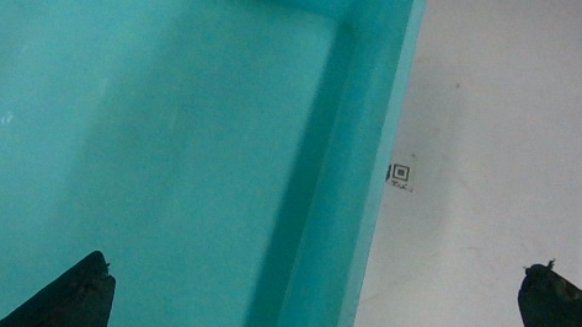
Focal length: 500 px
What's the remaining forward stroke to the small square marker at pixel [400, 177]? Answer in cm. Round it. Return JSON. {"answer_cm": 14}
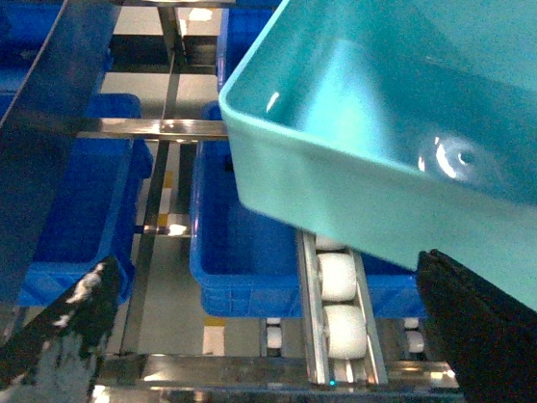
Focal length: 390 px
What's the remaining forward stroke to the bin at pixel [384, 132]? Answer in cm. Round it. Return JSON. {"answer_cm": 25}
